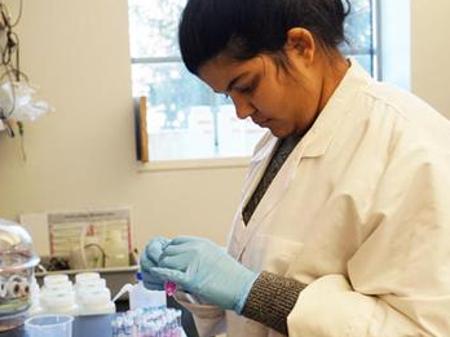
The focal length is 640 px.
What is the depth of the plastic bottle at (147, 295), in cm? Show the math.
Edges: (128, 294), (166, 294)
True size: about 9.7 cm
Apparent size = 166 - 128 = 38 px
Distance from the camera = focal length * true size / apparent size = 640 * 9.7 / 38 = 163.4 cm
